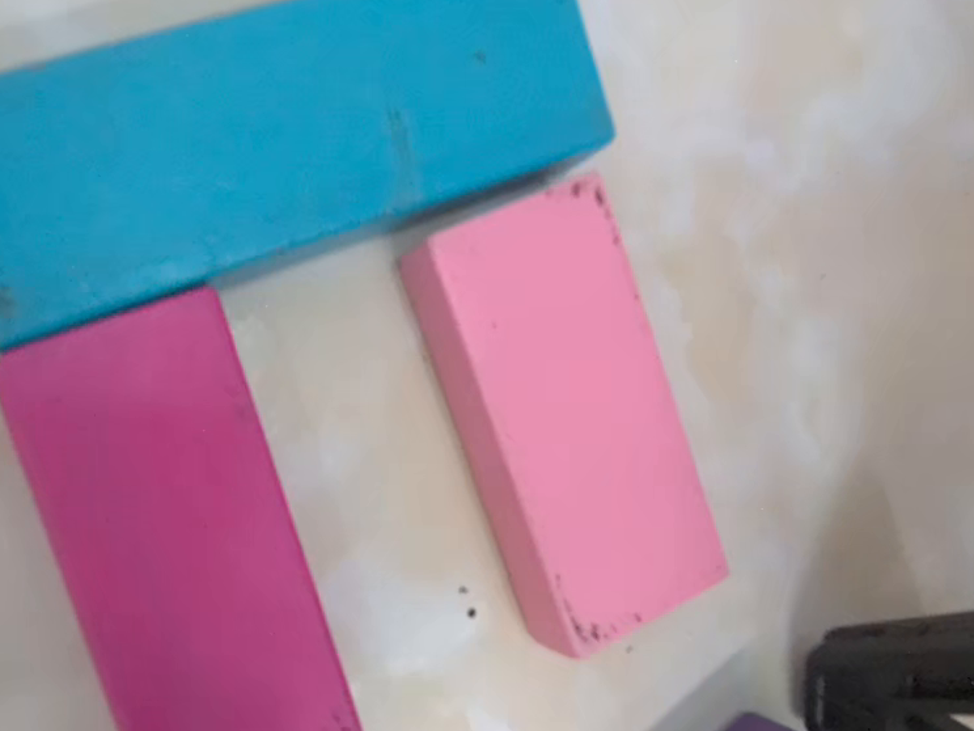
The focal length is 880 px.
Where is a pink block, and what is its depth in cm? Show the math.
Position in the image: (127, 401)
Opposite edges: (71, 600), (292, 526)
Size in the image = sqrt((292 - 71)**2 + (600 - 526)**2) = 233 px
True size ~ 2.8 cm
Distance = focal length * true size / size in the image = 880 * 2.8 / 233 = 10.6 cm
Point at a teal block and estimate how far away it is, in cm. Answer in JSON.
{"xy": [180, 156], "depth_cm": 11.0}
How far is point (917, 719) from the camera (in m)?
0.14
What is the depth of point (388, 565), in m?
0.13
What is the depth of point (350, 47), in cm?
11.6
